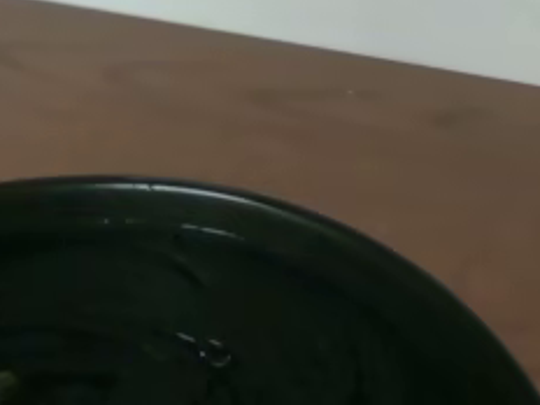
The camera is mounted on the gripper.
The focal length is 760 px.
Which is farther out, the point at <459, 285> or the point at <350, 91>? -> the point at <350, 91>
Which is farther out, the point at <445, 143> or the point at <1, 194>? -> the point at <445, 143>
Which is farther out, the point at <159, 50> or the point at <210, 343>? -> the point at <159, 50>
